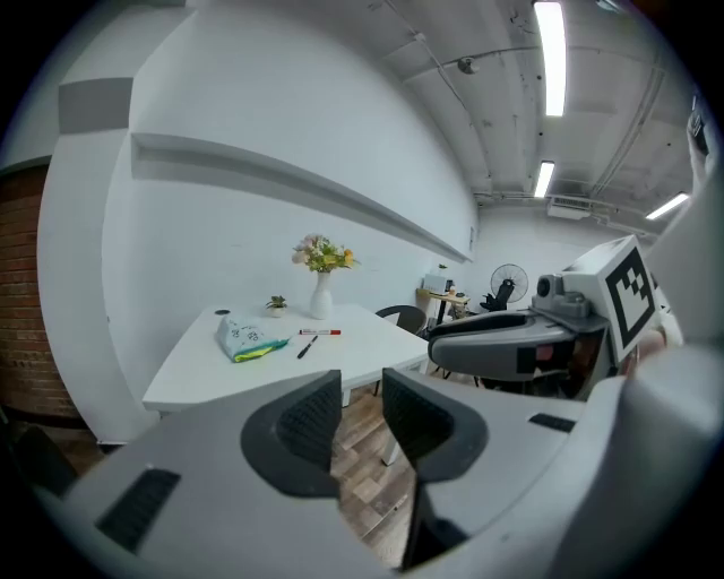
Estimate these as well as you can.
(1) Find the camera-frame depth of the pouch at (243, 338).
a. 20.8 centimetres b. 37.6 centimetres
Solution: b
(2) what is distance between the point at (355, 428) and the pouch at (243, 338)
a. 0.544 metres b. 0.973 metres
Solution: b
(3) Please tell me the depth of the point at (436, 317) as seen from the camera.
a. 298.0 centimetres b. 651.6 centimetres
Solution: a
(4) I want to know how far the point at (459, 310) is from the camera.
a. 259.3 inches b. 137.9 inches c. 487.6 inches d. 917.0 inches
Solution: b
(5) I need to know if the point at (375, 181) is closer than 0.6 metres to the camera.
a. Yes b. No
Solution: b
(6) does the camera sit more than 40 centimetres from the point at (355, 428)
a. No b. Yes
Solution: b
